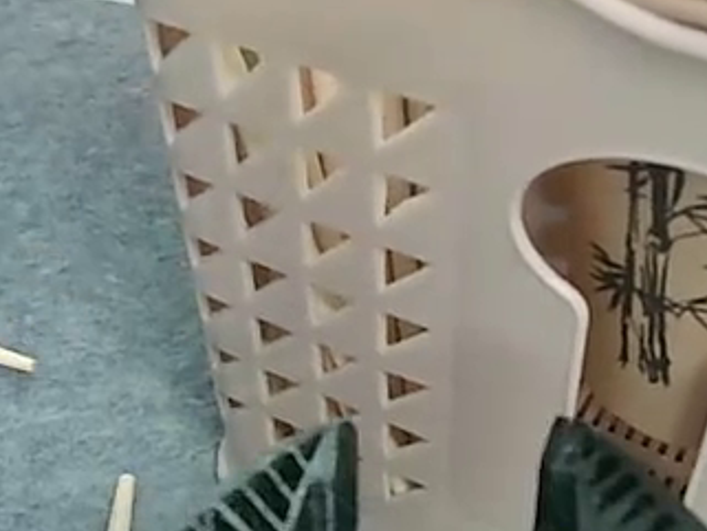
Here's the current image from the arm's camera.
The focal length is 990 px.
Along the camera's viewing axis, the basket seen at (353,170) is 0.167 m out.
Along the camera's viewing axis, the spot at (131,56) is 0.440 m out.
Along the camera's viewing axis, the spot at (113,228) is 0.344 m out.
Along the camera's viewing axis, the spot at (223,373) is 0.231 m out.
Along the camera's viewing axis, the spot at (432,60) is 0.144 m out.
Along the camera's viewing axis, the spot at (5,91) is 0.417 m out.
